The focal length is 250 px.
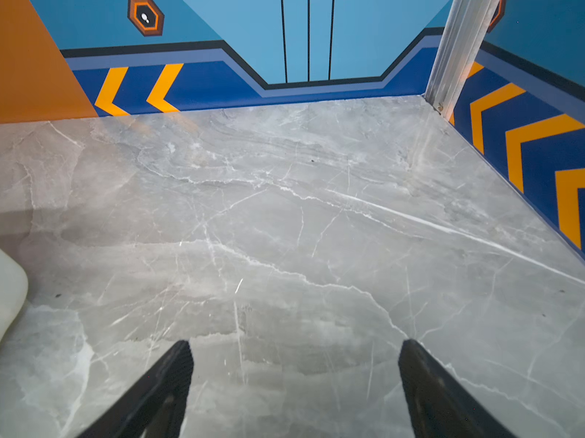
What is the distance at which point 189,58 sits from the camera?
0.37m

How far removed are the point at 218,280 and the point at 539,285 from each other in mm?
243

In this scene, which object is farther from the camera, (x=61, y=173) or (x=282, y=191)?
(x=61, y=173)

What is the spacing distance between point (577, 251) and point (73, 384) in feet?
1.45

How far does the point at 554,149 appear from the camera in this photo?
25.7 cm

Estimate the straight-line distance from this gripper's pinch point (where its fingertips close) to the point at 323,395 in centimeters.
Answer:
7.1

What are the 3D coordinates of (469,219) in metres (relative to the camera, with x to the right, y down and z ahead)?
(0.163, 0.000, 0.220)

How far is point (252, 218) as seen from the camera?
0.23 m

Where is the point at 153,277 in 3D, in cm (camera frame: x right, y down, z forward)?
(-11.0, 4.3, 20.1)

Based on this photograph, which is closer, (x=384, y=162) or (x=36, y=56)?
(x=384, y=162)

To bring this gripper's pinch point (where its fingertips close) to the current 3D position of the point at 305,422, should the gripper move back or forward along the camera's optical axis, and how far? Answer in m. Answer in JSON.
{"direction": "forward", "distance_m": 0.043}

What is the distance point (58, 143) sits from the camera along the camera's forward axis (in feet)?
1.13

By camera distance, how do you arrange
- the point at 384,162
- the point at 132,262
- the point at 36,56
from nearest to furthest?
the point at 132,262
the point at 384,162
the point at 36,56

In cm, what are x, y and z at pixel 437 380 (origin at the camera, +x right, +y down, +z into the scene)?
(4.2, 4.4, 7.1)

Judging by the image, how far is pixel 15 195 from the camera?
27.8 cm

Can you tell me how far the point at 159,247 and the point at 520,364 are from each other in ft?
0.89

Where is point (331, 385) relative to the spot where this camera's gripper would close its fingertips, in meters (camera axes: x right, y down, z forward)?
(0.020, 0.045, 0.053)

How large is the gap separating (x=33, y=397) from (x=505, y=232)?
14.02 inches

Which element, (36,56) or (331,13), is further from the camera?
(36,56)

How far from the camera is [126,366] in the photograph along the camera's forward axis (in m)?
0.16

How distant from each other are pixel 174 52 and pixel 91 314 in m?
0.34

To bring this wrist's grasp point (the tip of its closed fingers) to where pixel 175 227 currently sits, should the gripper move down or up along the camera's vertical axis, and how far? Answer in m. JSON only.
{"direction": "up", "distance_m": 0.041}

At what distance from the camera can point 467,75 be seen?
1.184 ft

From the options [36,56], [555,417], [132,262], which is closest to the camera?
[555,417]

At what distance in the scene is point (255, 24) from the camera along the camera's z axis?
342 mm

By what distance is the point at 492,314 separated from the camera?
0.17 m

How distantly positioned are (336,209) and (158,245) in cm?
16.3
